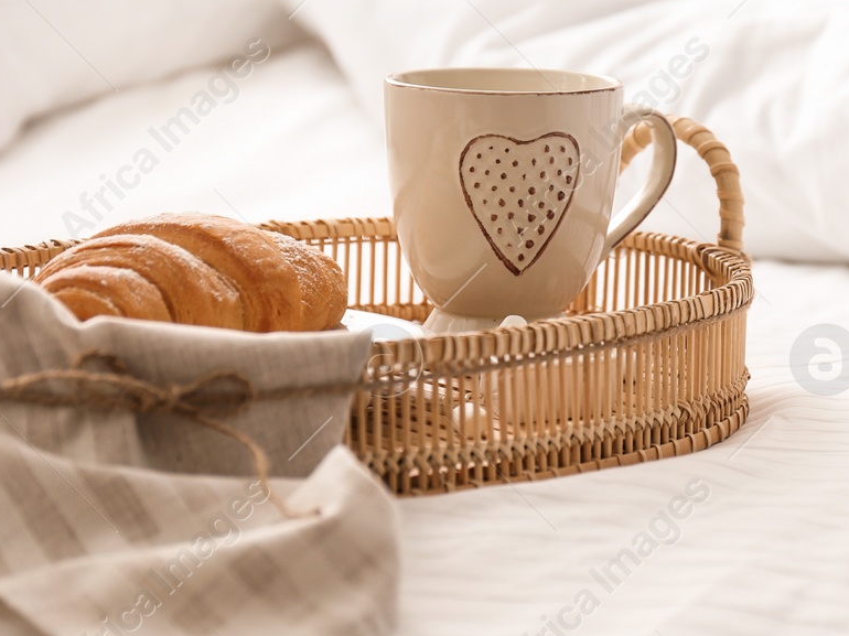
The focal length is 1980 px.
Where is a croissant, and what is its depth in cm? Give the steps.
Position in the image: (200, 278)
Edges: (44, 267), (347, 288)
Apparent span = √((347 - 44)² + (288 - 267)²) = 304 px
Actual span ≈ 11.9 cm
Depth = focal length × actual span / apparent span = 1980 × 11.9 / 304 = 77.5 cm
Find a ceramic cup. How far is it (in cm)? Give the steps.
Position in the image: (509, 184)
Edges: (411, 266), (623, 96)
Apparent span = √((623 - 411)² + (266 - 96)²) = 272 px
Actual span ≈ 11.4 cm
Depth = focal length × actual span / apparent span = 1980 × 11.4 / 272 = 83.0 cm
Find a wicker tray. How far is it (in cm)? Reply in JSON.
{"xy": [409, 385], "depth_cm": 74.4}
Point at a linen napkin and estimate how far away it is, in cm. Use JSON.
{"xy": [153, 495], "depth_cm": 67.4}
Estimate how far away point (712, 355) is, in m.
0.821
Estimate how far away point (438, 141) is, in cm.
82.7
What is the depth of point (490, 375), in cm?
76.1
